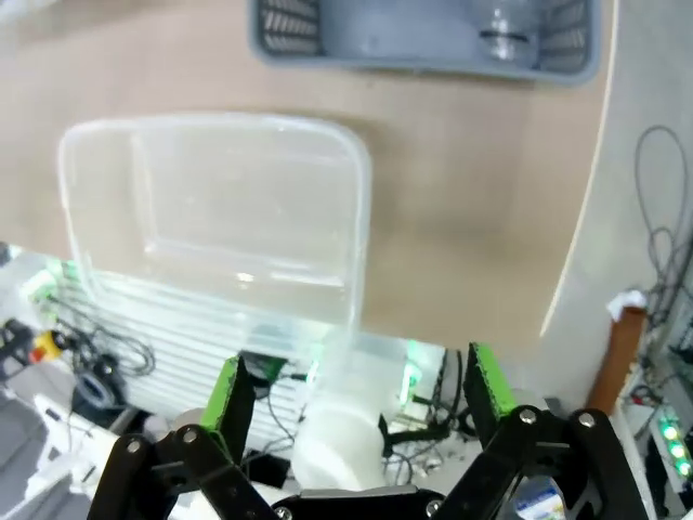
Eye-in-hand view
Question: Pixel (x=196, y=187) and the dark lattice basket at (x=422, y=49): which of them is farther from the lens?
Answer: Pixel (x=196, y=187).

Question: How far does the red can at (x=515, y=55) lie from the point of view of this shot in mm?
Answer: I don't see a red can.

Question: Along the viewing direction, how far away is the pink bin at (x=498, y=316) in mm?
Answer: I can't answer that: there isn't a pink bin in the photo.

